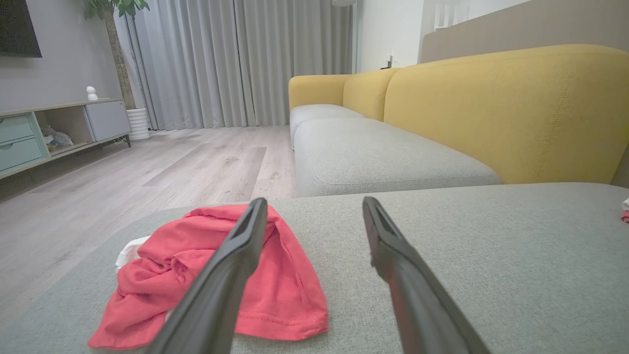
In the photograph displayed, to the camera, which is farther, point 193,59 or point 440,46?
point 193,59

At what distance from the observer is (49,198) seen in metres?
1.34

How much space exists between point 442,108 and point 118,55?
124.98 inches

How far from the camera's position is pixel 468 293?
0.748ft

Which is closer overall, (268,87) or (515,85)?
(515,85)

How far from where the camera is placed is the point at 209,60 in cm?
316.2

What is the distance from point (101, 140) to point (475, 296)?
9.129ft

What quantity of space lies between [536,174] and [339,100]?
7.557 ft

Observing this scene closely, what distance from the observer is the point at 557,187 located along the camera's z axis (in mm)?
481

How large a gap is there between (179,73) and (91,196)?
8.071ft

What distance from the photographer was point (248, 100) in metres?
3.42

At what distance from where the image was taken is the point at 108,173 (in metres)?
1.74

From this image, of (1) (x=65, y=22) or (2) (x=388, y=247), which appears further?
(1) (x=65, y=22)

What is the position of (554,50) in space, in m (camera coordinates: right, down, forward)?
(0.636, -0.366, 0.598)

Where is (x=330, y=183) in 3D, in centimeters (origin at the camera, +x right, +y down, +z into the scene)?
(4.2, -1.2, 63.8)

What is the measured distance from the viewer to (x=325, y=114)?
179.2cm

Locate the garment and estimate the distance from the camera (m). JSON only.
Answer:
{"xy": [279, 290], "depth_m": 0.216}

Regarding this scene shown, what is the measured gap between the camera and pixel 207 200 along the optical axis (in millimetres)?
1298
